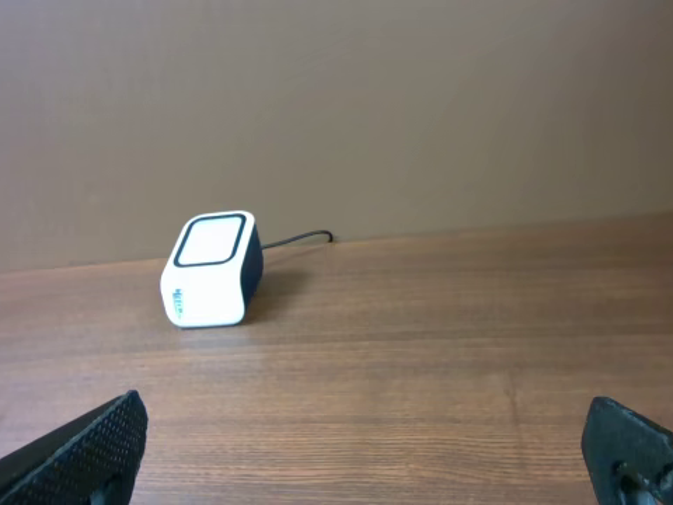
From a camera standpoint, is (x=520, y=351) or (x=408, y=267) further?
(x=408, y=267)

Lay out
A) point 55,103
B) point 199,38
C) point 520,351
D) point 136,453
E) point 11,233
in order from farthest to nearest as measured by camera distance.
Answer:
point 11,233, point 55,103, point 199,38, point 520,351, point 136,453

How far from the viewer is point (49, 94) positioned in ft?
2.031

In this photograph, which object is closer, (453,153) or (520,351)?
(520,351)

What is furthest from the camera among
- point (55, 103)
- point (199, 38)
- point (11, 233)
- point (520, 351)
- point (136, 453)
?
point (11, 233)

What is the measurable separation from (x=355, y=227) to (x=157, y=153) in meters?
0.289

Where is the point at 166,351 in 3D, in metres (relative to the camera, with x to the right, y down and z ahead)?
(-0.172, 0.100, 0.473)

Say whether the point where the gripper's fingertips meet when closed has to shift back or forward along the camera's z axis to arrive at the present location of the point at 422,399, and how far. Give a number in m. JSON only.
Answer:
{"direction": "forward", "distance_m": 0.256}

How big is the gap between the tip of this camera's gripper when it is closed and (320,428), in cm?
26.7

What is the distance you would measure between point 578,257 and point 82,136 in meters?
0.660

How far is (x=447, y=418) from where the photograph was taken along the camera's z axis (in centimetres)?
32.9

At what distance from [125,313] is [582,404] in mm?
499

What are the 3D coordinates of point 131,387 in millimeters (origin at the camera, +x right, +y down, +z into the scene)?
(-188, 124, 429)

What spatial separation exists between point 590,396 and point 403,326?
0.175 m

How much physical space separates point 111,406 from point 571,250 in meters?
0.545

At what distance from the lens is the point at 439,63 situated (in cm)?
53.4

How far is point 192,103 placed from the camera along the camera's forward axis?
597 millimetres

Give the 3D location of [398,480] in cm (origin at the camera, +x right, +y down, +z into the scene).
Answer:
(4.1, 14.7, 29.1)

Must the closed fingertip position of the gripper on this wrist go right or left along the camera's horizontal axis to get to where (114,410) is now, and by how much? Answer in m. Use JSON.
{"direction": "left", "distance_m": 0.047}

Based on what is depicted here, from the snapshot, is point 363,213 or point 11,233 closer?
point 363,213

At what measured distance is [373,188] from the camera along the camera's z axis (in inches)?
24.21

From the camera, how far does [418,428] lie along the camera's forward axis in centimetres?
32.6

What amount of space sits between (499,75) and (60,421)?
1.885 feet

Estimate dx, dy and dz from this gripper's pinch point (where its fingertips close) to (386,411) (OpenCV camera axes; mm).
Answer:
(33, 88, 252)

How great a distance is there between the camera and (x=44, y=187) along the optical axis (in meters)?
0.683

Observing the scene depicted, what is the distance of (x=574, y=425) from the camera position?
0.991ft

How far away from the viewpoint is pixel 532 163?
571mm
